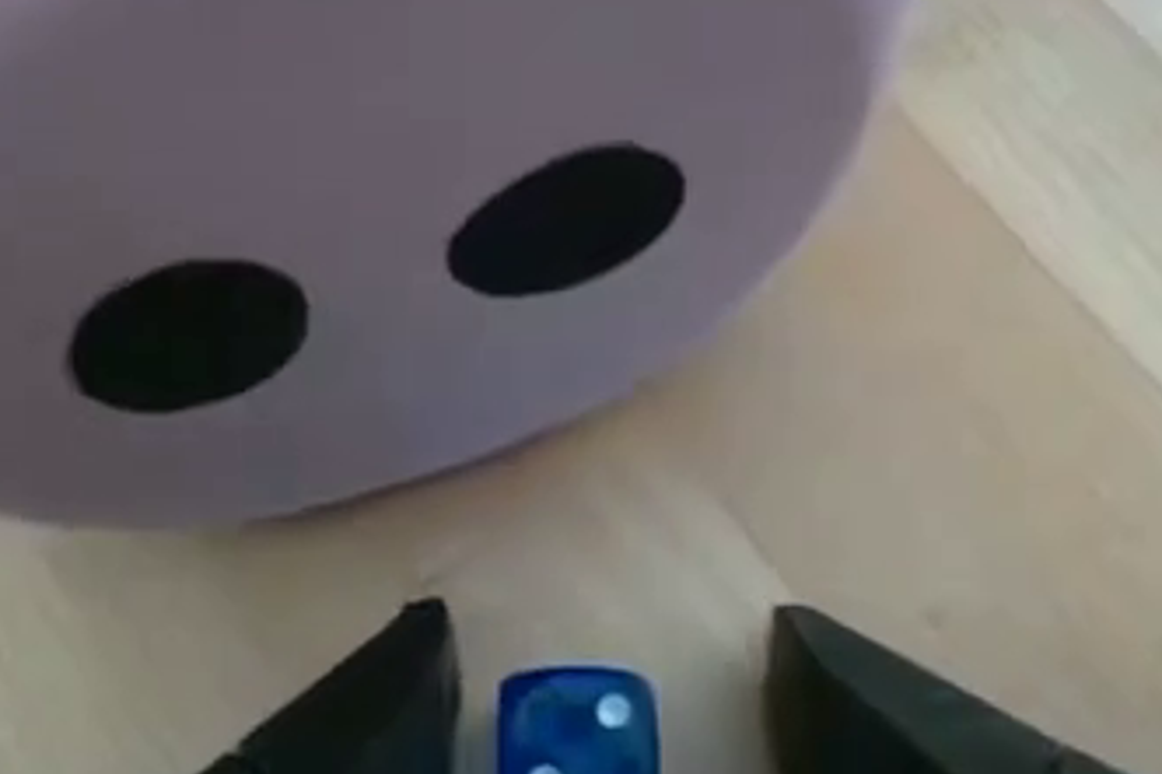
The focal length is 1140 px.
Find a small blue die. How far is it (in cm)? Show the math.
Position in the image: (575, 758)
Opposite edges: (498, 756), (656, 756)
Size in pixels = 656 − 498 = 158 px
Physical size ≈ 1.4 cm
Distance from the camera = focal length × physical size ÷ size in pixels = 1140 × 1.4 ÷ 158 = 10.1 cm
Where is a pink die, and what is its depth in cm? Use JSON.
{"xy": [176, 124], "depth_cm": 5.4}
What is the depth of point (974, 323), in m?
0.117
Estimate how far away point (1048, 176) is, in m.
0.123
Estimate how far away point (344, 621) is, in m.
0.106
